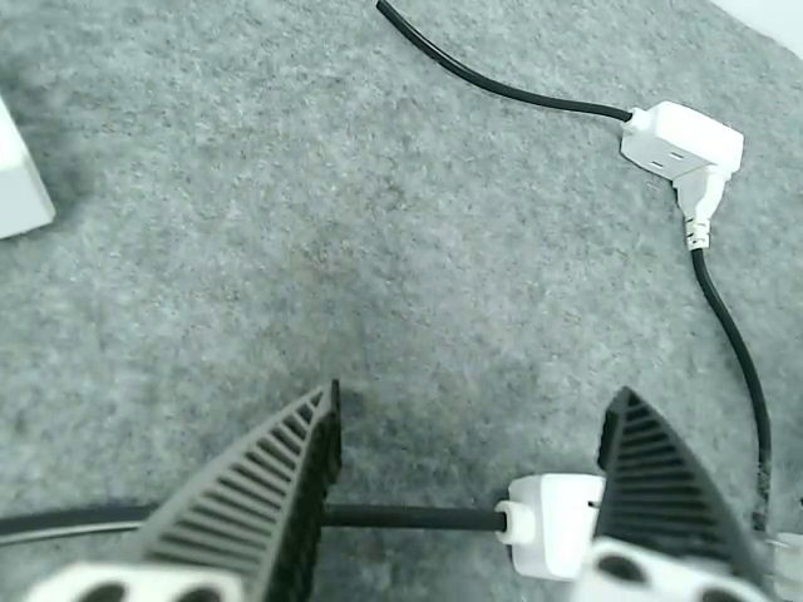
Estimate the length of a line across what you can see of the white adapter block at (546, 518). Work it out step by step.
Real span: about 2.9 cm
Opposite edges: (537, 577), (554, 475)
Apparent span = sqrt((554 - 537)^2 + (577 - 475)^2) = 103 px
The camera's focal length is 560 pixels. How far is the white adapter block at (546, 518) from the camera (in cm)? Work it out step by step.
Distance = focal length * real span / apparent span = 560 * 2.9 / 103 = 15.8 cm
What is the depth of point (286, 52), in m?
0.211
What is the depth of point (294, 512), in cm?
8.7
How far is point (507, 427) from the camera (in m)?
0.191
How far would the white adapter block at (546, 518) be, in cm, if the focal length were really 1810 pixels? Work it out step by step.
Distance = focal length * real span / apparent span = 1810 * 2.9 / 103 = 51.0 cm
